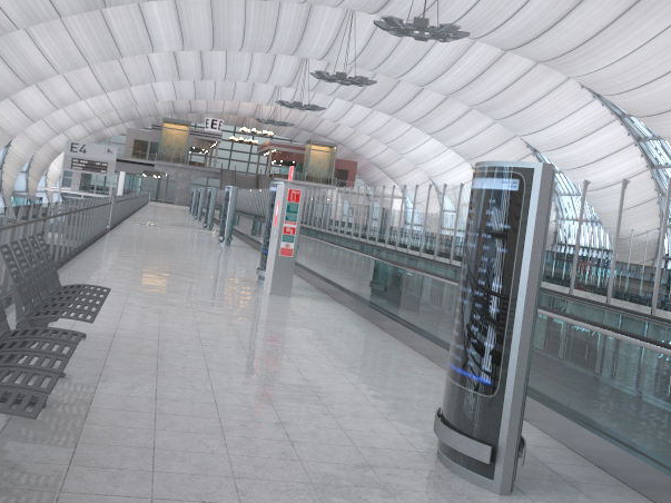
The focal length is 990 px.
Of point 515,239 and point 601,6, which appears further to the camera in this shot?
point 601,6

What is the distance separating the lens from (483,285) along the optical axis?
5.82 metres

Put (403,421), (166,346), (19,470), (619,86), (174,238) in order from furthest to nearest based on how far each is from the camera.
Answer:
(619,86) → (174,238) → (166,346) → (403,421) → (19,470)

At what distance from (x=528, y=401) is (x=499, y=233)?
2631 mm

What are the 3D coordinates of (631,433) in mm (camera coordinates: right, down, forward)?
(1927, 1183, 6414)

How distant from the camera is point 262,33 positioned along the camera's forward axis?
62680 mm

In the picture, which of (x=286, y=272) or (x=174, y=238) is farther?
(x=174, y=238)

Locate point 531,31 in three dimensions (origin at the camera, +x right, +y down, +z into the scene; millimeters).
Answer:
(9587, -10753, 47456)

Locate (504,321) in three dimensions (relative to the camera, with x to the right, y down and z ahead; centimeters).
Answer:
(97, 40, 562)

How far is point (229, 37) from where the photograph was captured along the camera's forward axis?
2484 inches

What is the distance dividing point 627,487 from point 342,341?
5.61 meters

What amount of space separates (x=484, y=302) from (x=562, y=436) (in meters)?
1.93

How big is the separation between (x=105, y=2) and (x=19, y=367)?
43974mm

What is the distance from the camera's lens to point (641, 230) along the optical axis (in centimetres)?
975

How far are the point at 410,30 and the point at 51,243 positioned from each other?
26959 millimetres

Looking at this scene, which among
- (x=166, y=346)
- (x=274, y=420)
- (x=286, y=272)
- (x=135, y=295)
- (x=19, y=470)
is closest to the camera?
(x=19, y=470)

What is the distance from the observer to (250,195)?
5490 cm

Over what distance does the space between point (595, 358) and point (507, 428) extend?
1.76m

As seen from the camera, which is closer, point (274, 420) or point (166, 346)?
point (274, 420)

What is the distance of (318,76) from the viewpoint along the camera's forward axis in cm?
5746

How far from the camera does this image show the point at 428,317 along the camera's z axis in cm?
1142

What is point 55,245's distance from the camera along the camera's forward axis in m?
15.8

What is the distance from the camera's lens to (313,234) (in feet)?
95.4
